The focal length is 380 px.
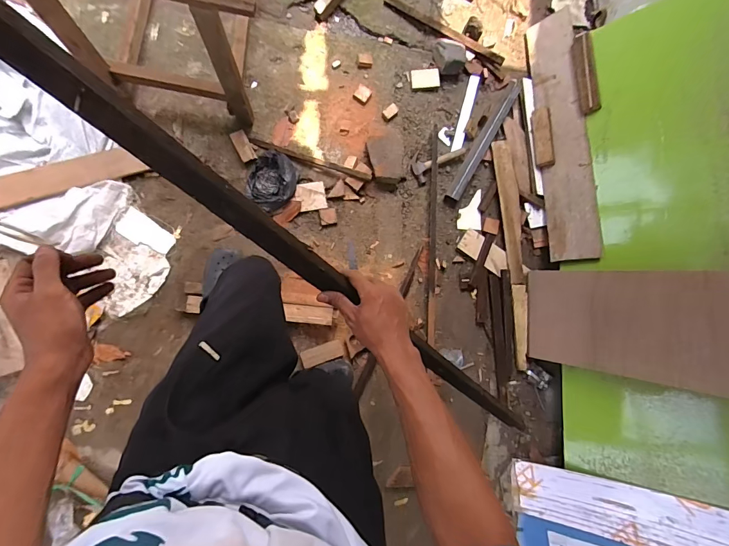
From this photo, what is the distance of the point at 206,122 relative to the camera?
140.0cm

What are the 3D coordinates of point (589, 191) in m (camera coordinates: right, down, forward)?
(0.800, -0.292, 1.343)

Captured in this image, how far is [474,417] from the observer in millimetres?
1426

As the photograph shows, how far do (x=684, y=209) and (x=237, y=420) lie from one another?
4.794ft

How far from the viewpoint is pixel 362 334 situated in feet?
1.603

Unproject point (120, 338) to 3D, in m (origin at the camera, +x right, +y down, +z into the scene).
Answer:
(-0.846, 0.229, 1.308)

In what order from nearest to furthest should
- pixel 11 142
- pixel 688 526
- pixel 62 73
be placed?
pixel 62 73 → pixel 688 526 → pixel 11 142

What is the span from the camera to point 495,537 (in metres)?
0.352

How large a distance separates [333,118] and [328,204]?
0.335m

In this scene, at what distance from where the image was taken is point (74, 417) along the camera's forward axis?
4.088ft

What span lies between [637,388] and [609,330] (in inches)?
8.69

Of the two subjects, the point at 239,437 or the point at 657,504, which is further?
the point at 657,504

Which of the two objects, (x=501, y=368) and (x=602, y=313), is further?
(x=501, y=368)

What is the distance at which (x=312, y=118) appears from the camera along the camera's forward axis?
144.1 cm

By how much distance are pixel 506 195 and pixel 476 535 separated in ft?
4.206

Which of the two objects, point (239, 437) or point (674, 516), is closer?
point (239, 437)

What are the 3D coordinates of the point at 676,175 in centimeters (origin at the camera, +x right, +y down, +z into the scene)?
(101.9, -31.8, 123.1)

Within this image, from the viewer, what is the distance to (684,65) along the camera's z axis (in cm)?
119.8

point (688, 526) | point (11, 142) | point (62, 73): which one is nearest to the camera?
point (62, 73)

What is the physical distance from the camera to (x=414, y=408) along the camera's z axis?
0.425 meters

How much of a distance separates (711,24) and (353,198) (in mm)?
1210

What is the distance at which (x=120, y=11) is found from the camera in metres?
1.426

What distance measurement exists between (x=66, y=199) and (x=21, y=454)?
1245 millimetres
